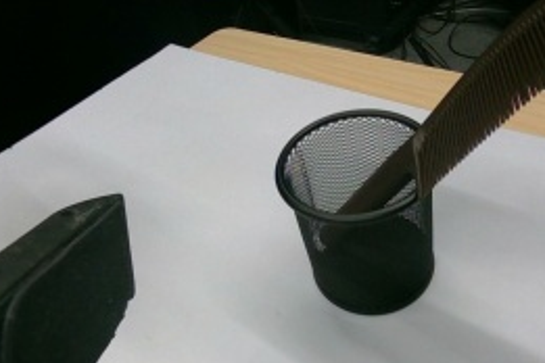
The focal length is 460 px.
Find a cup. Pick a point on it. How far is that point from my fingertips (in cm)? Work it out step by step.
Where the fingertips would meet: at (346, 207), depth: about 11.2 cm
Cup: at (370, 249), depth: about 24.1 cm
Ahead = object depth - fingertip depth = 24.1 - 11.2 = 12.9 cm
Right of the fingertips: about 2.3 cm
Down from the fingertips: about 3.0 cm
Straight-line distance = sqrt(ahead^2 + right^2 + down^2) = sqrt(12.9^2 + 2.3^2 + 3.0^2) = 13.4 cm
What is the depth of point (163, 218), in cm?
38.6
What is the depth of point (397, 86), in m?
0.494
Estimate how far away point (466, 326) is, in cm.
27.1
